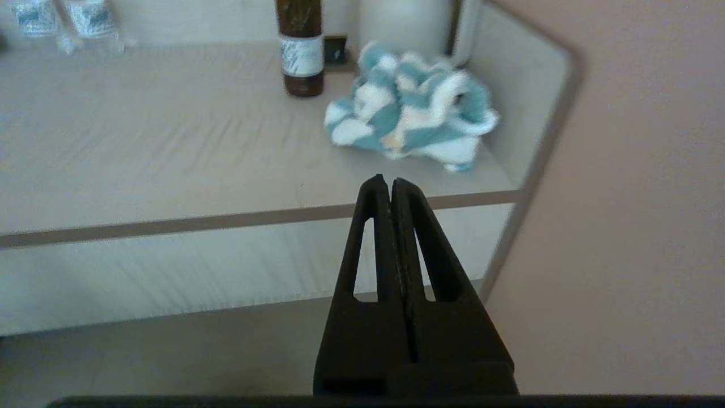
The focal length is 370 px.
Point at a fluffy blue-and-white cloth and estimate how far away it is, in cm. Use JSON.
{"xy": [416, 111], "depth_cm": 38.0}
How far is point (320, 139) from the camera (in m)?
0.493
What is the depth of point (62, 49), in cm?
66.5
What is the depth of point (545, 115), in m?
0.365
